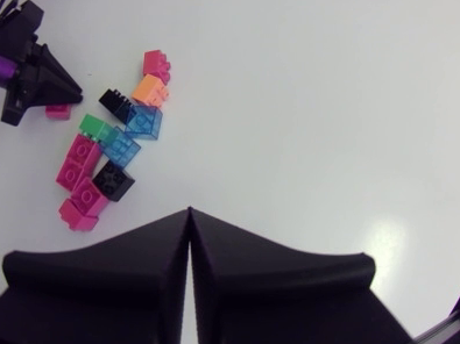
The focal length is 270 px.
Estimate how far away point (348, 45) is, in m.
0.269
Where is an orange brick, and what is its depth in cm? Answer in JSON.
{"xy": [150, 93], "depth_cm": 27.0}
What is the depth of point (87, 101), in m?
0.327
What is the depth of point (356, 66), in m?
0.259
